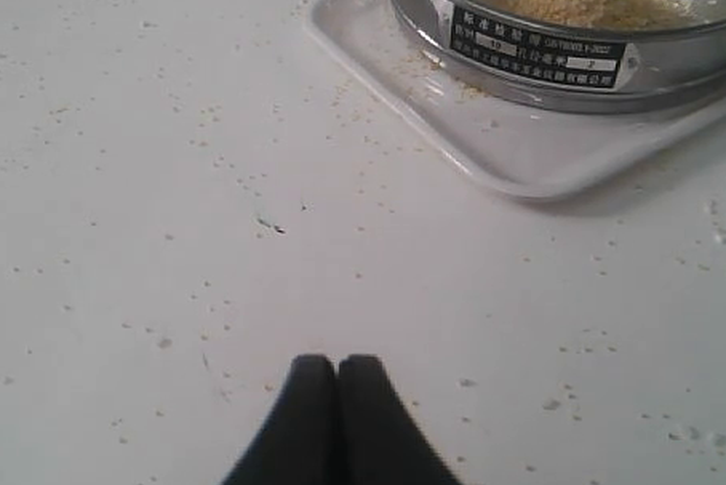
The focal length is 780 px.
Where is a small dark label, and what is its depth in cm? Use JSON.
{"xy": [534, 55], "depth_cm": 33.8}
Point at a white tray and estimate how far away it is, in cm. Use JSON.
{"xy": [523, 151], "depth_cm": 34.5}
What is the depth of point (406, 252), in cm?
30.6
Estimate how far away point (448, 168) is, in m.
0.34
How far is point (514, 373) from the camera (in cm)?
26.3
